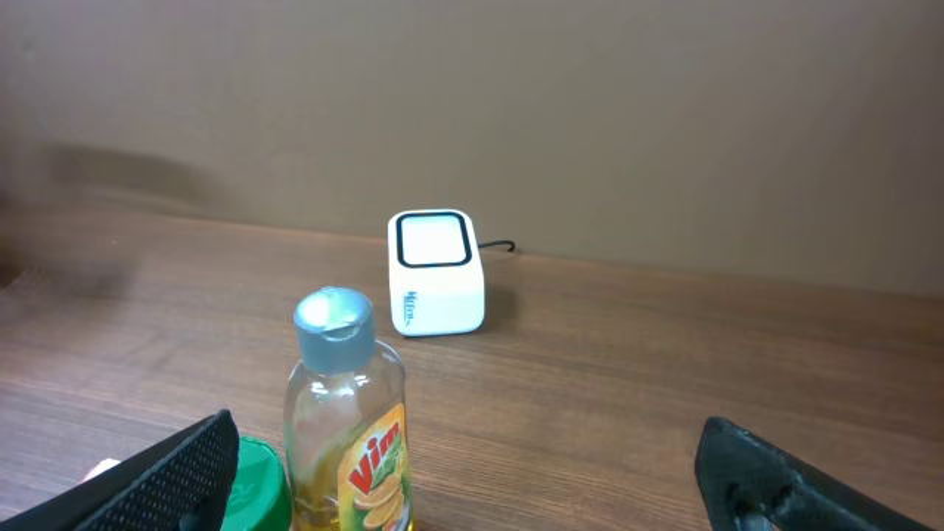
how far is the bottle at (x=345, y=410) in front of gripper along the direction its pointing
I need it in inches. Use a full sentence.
Measured along the approach axis, the fingertips are short of the bottle at (x=345, y=410) by 3.3 in.
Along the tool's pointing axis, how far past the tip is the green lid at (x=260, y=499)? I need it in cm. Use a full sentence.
The forward distance from the fingertips along the gripper's axis to the green lid at (x=260, y=499) is 7.1 cm.
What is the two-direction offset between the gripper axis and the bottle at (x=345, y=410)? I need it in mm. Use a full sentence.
The alignment correction needed for the bottle at (x=345, y=410) in the gripper frame is 51 mm to the left and 67 mm down.
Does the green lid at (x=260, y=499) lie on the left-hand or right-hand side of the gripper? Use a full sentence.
The green lid at (x=260, y=499) is positioned to the gripper's left.
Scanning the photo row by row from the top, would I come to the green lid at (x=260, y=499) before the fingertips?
No.
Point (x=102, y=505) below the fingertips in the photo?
Yes.
